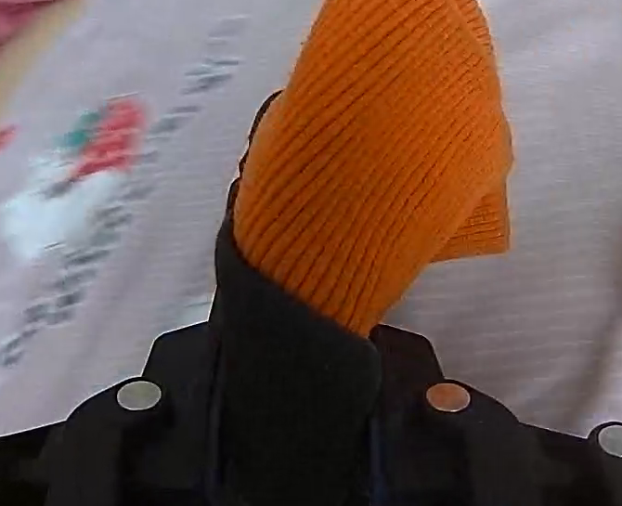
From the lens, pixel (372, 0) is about 7.8 centimetres away.
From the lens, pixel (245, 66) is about 28.0 centimetres away.
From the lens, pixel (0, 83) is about 77.2 centimetres away.
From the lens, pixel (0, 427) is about 26.6 centimetres away.
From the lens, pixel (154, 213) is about 26.4 centimetres away.
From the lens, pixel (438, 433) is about 7.6 centimetres away.
